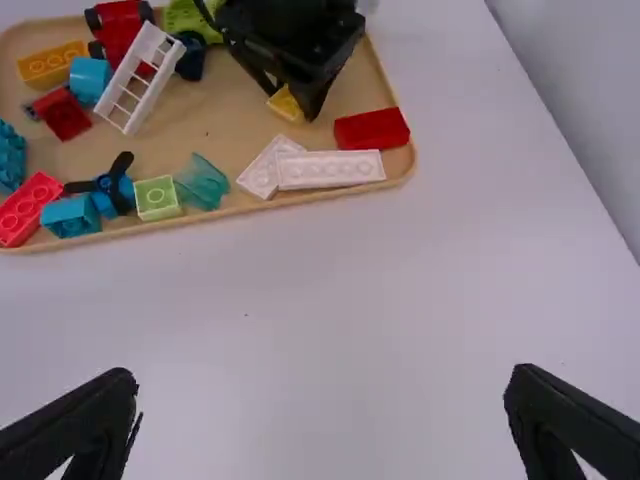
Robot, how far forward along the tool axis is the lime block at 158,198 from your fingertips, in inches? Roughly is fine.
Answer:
9 in from the fingertips.
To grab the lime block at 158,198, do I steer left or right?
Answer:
For the lime block at 158,198, it's left.
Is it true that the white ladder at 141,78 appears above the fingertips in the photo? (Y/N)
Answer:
Y.
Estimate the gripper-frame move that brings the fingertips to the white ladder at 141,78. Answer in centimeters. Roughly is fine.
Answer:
Move 17 cm to the left, 5 cm up and 33 cm forward.
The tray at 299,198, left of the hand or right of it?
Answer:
Left!
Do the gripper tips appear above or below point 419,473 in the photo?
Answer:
In the photo, the gripper tips are above point 419,473.
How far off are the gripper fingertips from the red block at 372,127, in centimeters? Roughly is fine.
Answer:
Roughly 31 cm.
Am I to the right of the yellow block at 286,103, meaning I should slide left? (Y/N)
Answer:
Y
